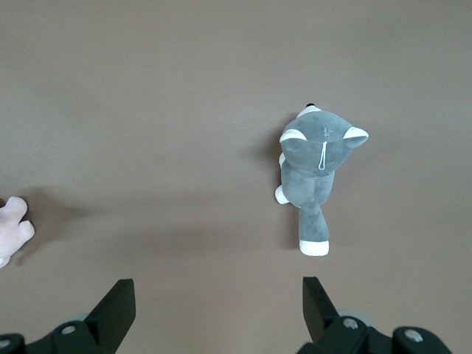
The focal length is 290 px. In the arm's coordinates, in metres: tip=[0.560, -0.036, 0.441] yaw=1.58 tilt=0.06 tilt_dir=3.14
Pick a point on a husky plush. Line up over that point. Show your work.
Husky plush: pixel (318, 140)
Spot straight below the gripper: (230, 193)
Offset right in the picture ≈ 0.142 m
Offset up in the picture ≈ 0.100 m
Picture right, in the arm's axes = (cos(yaw), sin(yaw)) = (cos(1.58), sin(1.58)) = (-0.009, 1.000)
Picture up, in the arm's axes = (-sin(yaw), cos(yaw)) = (-1.000, -0.009)
Move = offset right · picture right + offset up · picture up = 0.142 · (-0.009, 1.000) + 0.100 · (-1.000, -0.009) = (-0.101, 0.141) m
Goal = tip + move = (0.560, -0.036) + (-0.101, 0.141) = (0.459, 0.105) m
Length of the move = √((-0.101)² + 0.141²) = 0.173 m
Lined up to begin with (within 0.02 m)? 0.173 ≥ 0.02, so no
